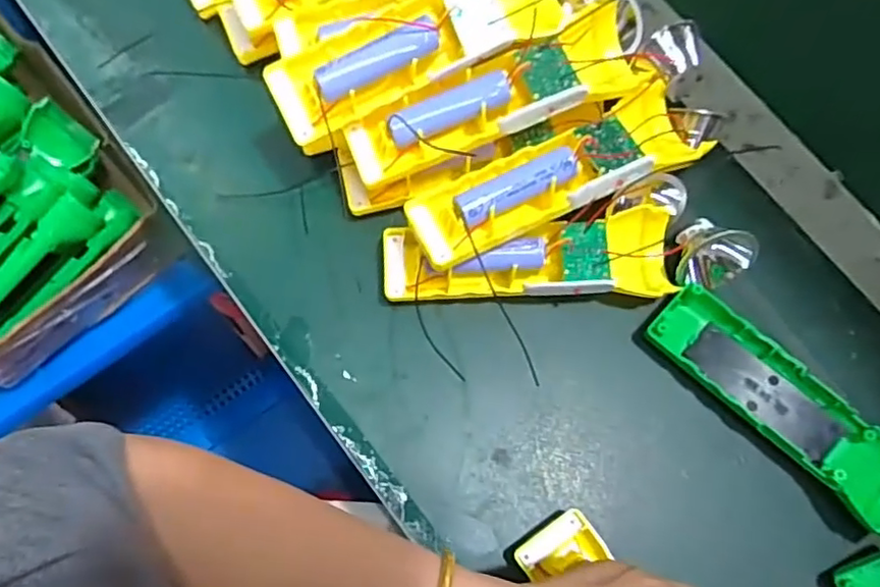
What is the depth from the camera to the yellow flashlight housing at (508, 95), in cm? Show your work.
Edges: (357, 174), (621, 45)
Physical size parallel to the image plane ~ 16.1 cm
Apparent size = sqrt((621 - 357)**2 + (174 - 45)**2) = 294 px
Focal length ~ 630 px
Depth = focal length * physical size / apparent size = 630 * 16.1 / 294 = 34.5 cm
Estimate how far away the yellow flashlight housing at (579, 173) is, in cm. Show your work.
Edges: (416, 241), (684, 116)
Physical size parallel to the image plane ~ 16.2 cm
Apparent size = sqrt((684 - 416)**2 + (241 - 116)**2) = 296 px
Depth = focal length * physical size / apparent size = 630 * 16.2 / 296 = 34.5 cm
